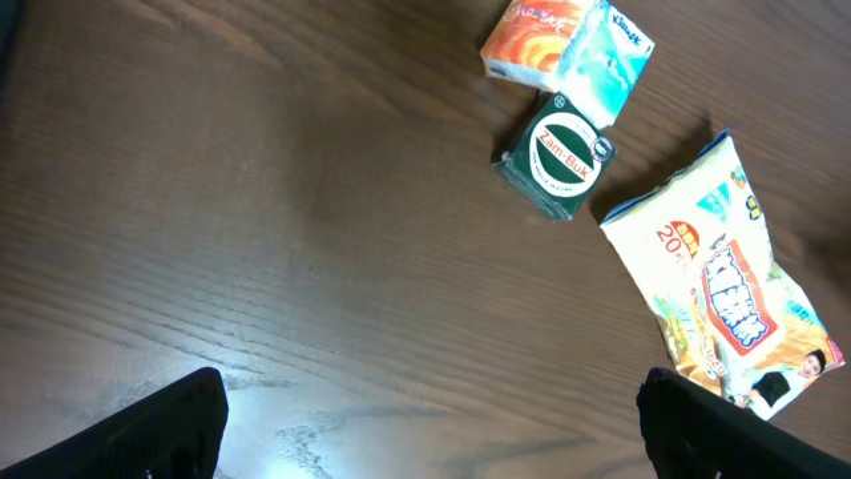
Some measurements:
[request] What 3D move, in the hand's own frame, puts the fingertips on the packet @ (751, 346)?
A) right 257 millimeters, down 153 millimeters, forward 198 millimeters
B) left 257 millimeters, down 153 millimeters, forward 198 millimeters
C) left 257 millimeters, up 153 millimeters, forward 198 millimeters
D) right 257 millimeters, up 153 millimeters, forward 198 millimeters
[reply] A
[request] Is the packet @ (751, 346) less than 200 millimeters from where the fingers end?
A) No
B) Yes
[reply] A
